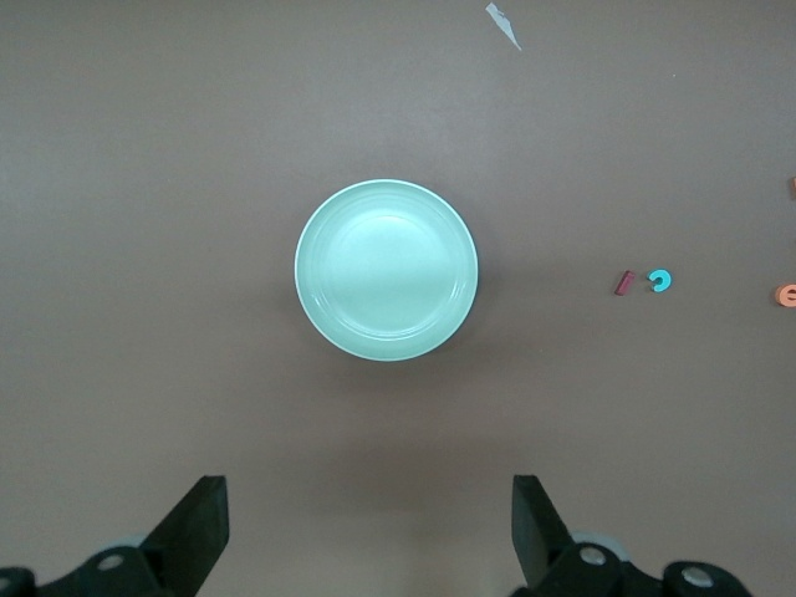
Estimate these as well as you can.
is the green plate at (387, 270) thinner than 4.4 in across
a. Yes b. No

b.

